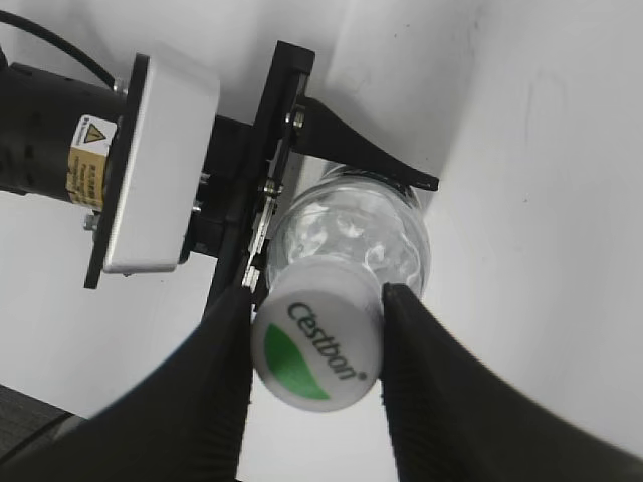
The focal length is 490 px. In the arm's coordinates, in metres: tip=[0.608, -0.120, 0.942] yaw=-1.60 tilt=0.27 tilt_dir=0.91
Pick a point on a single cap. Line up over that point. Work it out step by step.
Single cap: at (316, 344)
Where the gripper would land: (319, 325)
Error right in the picture ~ 0.001 m
Error up in the picture ~ -0.002 m
Picture right, in the arm's axes = (cos(yaw), sin(yaw)) = (cos(-1.60), sin(-1.60)) = (-0.029, -1.000)
Picture up, in the arm's axes = (-sin(yaw), cos(yaw)) = (1.000, -0.029)
Move = error right * picture right + error up * picture up = 0.001 * (-0.029, -1.000) + (-0.002) * (1.000, -0.029) = (-0.002, -0.001) m
New position = tip + move = (0.608, -0.120) + (-0.002, -0.001) = (0.606, -0.121) m
Length of the move = sqrt((-0.002)**2 + (-0.001)**2) = 0.002 m
Already lined up (within 0.02 m)? 0.002 < 0.02, so yes
